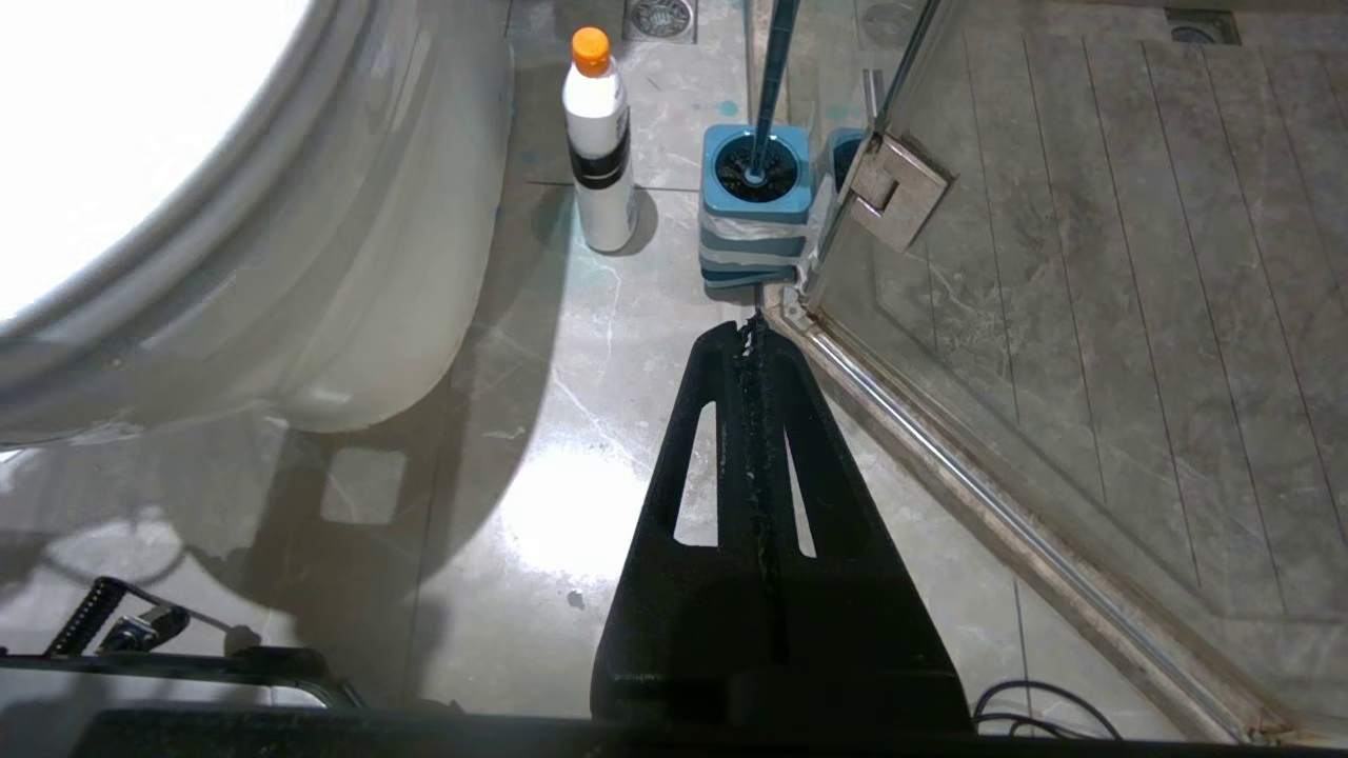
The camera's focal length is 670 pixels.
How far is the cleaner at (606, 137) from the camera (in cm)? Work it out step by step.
True size ≈ 5.5 cm
Edges: (570, 143), (628, 135)
Size in pixels = √((628 − 570)² + (143 − 135)²) = 59 px
Depth = focal length × true size ÷ size in pixels = 670 × 5.5 ÷ 59 = 62.5 cm
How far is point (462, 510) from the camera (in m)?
0.683
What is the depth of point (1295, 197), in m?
0.298
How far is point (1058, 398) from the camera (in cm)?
49.9
